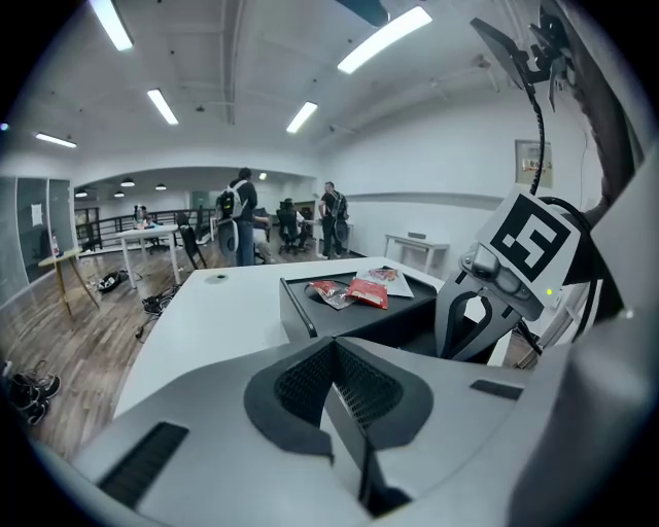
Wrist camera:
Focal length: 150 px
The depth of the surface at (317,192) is 469.5 cm.
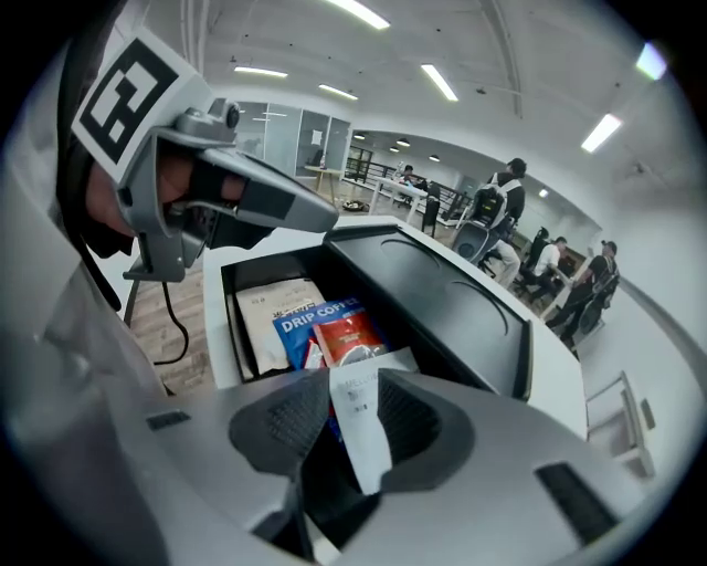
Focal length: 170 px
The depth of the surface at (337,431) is 10.0 cm.
